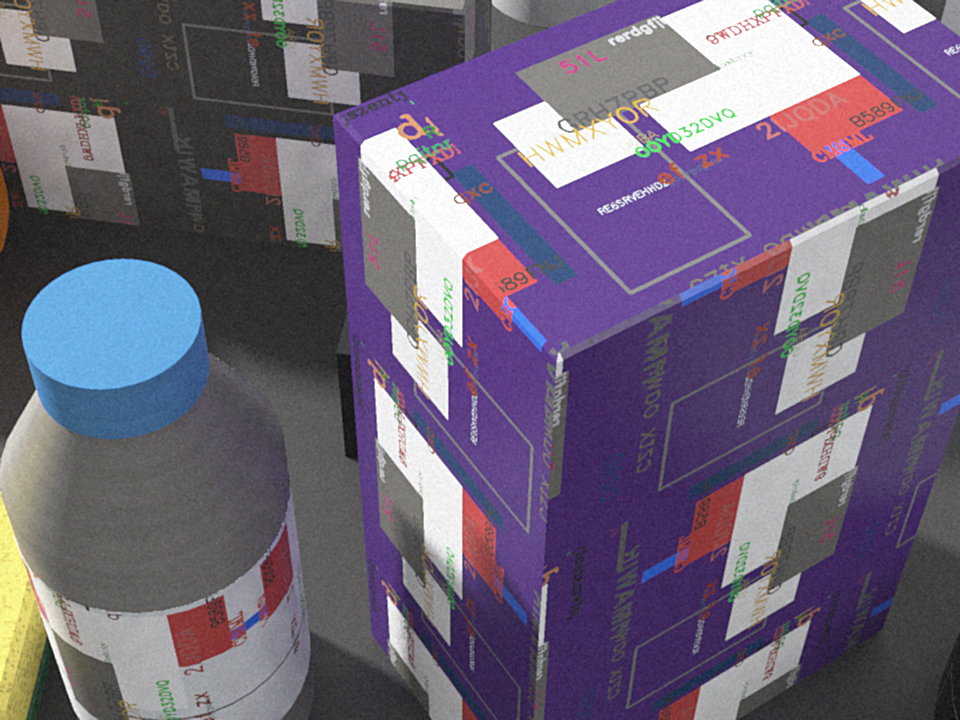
the point at column 432, row 95 depth value (mm) = 270
viewer distance to the bottle seen at column 155, row 508 (mm) = 290
the point at column 561, row 401 to the bottle seen at column 155, row 508 straight line (mm) = 86
the point at column 561, row 401 z-depth (mm) = 240
depth at the point at column 153, row 403 (mm) = 279
